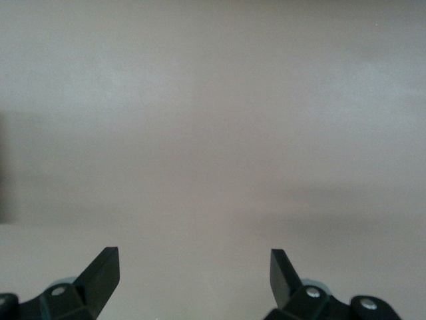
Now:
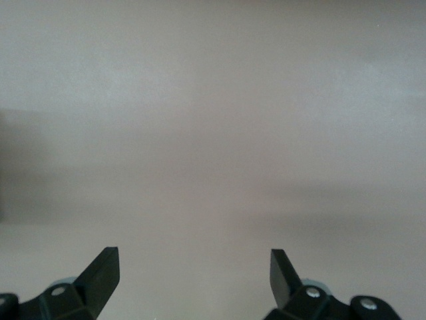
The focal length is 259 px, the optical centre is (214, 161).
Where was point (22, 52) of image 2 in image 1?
[24, 54]
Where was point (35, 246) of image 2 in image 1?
[37, 247]
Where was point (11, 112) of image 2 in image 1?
[13, 114]
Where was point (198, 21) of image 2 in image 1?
[197, 22]
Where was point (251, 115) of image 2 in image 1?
[251, 115]
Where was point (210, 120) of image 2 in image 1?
[209, 120]
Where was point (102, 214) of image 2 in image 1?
[103, 214]
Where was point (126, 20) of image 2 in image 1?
[126, 22]
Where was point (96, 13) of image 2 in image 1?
[96, 15]
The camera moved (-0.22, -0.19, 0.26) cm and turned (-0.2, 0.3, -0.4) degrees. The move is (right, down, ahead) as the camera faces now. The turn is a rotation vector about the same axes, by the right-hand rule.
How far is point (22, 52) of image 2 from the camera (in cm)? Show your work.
Same point in image 1: (24, 54)
Lens distortion: small
With the camera's turn undone = (24, 54) rotated by (0.2, -0.3, 0.4) degrees = (22, 51)
Parallax in y = 51 - 52 = -1 px, too small to triangulate
Estimated depth ≈ 53.4 cm
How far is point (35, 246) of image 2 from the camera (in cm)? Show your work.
Same point in image 1: (37, 247)
Lens distortion: small
With the camera's turn undone = (37, 247) rotated by (0.2, -0.3, 0.4) degrees = (35, 245)
Parallax in y = 245 - 246 = -1 px, too small to triangulate
Estimated depth ≈ 59.8 cm
